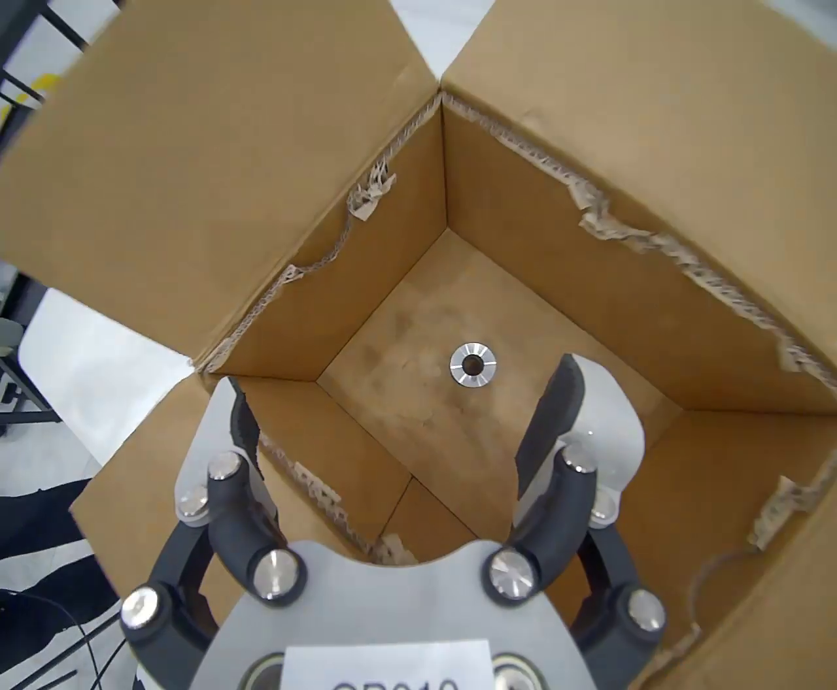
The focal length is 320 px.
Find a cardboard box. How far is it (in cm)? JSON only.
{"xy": [614, 180], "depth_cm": 16.4}
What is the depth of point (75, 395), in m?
0.377
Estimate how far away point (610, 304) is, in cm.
24.2
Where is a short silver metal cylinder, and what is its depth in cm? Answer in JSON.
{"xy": [472, 362], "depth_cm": 31.6}
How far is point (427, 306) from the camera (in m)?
0.335
